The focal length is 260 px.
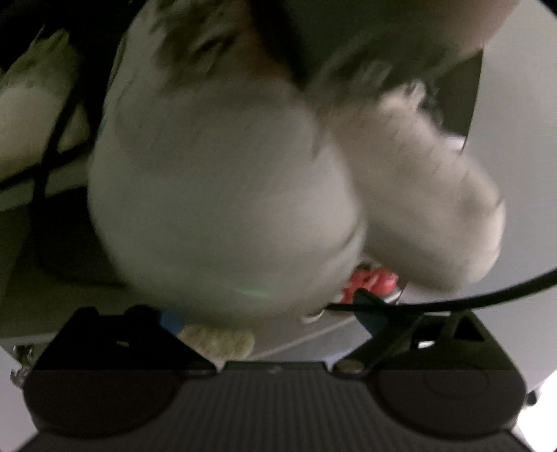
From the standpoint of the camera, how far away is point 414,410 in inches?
1.57

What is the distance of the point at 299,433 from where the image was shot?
0.128 feet

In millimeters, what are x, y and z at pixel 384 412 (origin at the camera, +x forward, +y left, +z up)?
(42, -23, -39)

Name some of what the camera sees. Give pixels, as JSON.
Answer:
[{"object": "pale grey floor", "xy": [522, 139]}]

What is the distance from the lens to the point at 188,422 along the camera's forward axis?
4.0 cm

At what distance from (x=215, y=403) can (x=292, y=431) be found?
18mm

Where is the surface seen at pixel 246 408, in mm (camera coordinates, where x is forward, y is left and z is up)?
(46, 7, -38)

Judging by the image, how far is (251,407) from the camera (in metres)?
0.046

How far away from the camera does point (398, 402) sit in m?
0.044

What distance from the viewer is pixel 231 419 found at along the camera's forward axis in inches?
1.66

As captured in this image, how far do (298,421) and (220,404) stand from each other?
1.7 centimetres

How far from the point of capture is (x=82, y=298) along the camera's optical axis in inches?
10.34

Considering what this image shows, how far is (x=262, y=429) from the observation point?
40mm
